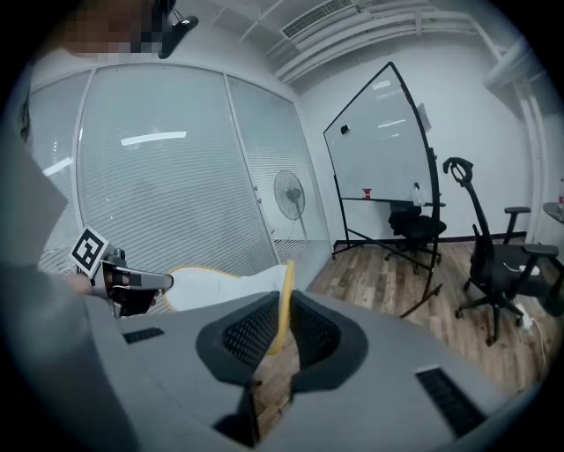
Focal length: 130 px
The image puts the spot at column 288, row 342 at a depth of 73 cm.
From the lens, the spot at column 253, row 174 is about 102 cm away.
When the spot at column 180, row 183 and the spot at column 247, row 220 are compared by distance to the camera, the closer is the spot at column 180, row 183.
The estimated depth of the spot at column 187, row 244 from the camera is 67 cm.
